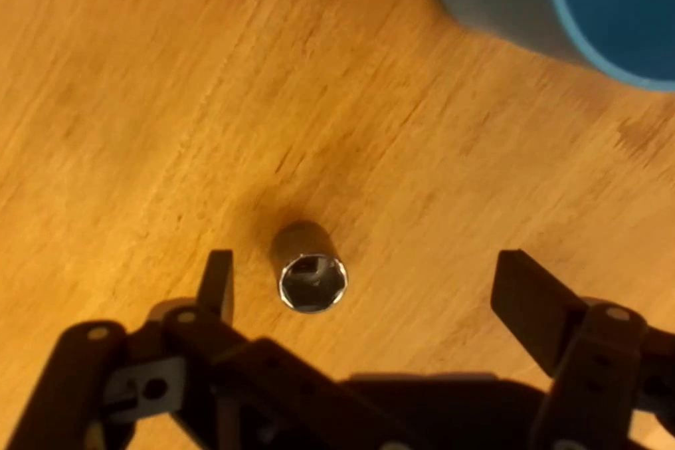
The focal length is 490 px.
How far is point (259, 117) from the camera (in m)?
0.181
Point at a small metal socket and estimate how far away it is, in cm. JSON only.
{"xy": [312, 280], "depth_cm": 18.5}
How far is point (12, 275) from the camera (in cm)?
19.5
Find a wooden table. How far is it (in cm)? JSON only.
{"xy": [52, 138], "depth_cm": 17.7}
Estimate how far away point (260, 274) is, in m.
0.206
